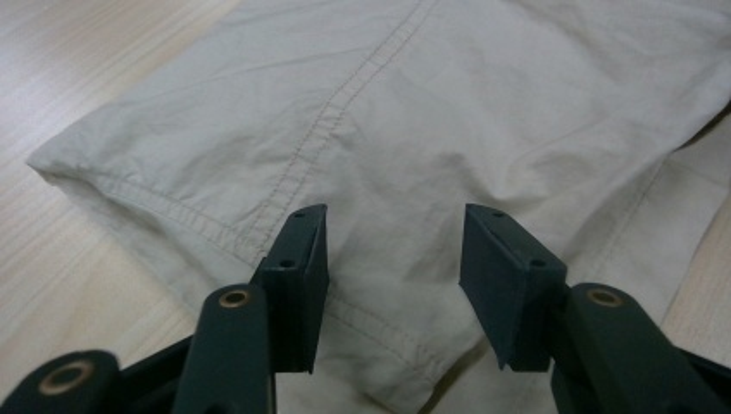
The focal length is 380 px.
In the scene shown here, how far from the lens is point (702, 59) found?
14.7 centimetres

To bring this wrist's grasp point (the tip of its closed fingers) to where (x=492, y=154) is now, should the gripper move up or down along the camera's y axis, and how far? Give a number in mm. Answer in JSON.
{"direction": "up", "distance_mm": 25}

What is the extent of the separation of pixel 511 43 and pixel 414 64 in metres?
0.05

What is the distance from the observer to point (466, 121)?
13.6 centimetres

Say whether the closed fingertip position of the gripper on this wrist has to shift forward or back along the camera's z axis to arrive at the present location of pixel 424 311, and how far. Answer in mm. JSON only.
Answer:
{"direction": "back", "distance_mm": 19}

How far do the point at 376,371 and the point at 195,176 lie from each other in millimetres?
76

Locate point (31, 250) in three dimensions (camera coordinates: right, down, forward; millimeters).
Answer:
(-132, 17, 147)

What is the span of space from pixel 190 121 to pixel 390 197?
0.241 feet

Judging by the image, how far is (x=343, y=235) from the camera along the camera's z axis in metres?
0.10

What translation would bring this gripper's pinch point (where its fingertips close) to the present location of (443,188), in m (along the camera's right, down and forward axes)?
(0.015, -0.013, 0.003)

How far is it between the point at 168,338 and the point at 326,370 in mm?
61

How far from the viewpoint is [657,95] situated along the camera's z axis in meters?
0.14

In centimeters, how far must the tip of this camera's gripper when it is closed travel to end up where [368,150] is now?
2.8

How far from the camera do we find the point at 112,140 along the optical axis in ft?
0.41

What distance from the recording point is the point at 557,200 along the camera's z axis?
0.11 meters

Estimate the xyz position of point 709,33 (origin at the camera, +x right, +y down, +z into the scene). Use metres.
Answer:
(0.144, -0.073, 0.156)

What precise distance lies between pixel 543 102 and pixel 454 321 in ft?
0.32

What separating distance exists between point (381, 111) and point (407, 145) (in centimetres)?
1.8

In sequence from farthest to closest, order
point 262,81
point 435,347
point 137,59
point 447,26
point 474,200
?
point 137,59, point 447,26, point 262,81, point 474,200, point 435,347

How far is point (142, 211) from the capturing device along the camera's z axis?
0.11 metres

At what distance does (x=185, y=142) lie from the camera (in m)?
0.12

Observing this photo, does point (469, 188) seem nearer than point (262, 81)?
Yes

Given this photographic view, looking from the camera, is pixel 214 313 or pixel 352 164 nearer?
pixel 214 313

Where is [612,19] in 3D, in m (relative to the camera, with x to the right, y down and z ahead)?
(0.110, -0.084, 0.165)

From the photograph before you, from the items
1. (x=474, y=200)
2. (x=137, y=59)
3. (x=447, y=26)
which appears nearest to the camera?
(x=474, y=200)

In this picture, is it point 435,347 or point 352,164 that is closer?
point 435,347

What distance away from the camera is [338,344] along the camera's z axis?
0.09 m
